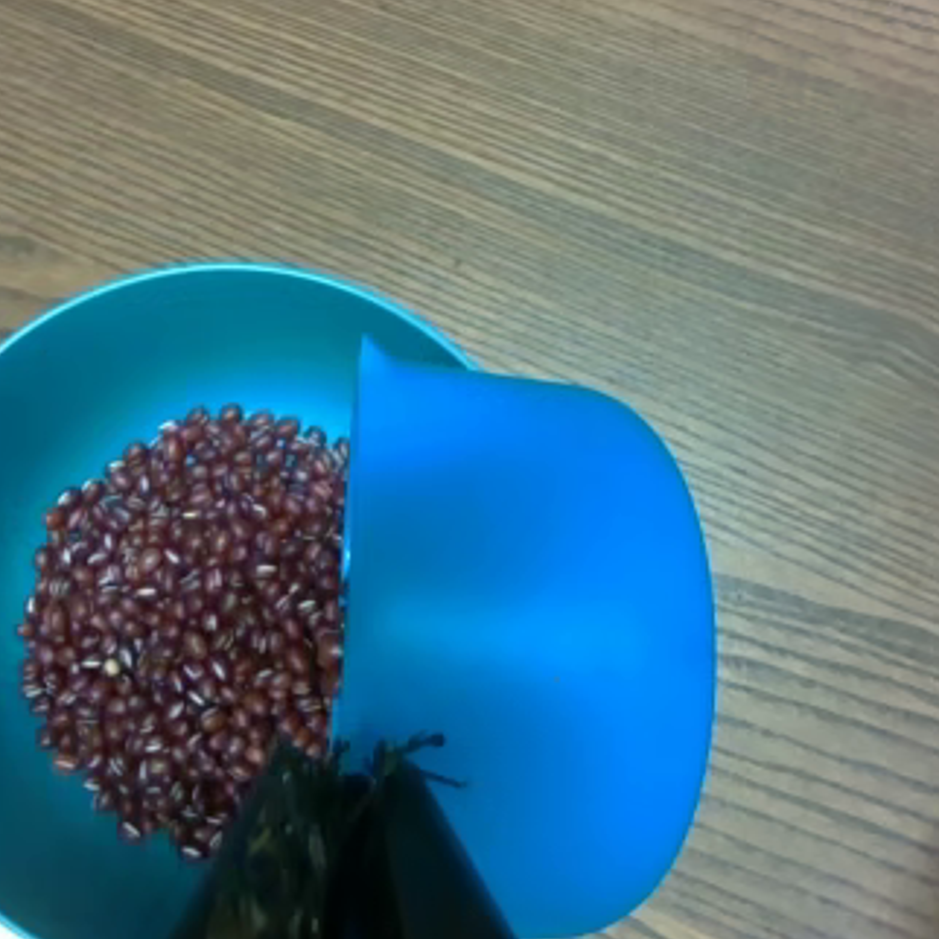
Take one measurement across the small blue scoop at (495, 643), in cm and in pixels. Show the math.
Actual span ≈ 4.3 cm
Opposite edges: (348, 633), (711, 658)
Span in the image = √((711 - 348)² + (658 - 633)²) = 364 px
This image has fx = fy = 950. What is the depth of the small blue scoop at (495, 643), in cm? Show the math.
Depth = focal length × actual span / span in the image = 950 × 4.3 / 364 = 11.2 cm
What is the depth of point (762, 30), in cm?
35.5
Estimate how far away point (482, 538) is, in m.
0.110
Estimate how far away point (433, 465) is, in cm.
11.4
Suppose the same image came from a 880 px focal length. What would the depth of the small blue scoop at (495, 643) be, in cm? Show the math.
Depth = focal length × actual span / span in the image = 880 × 4.3 / 364 = 10.4 cm
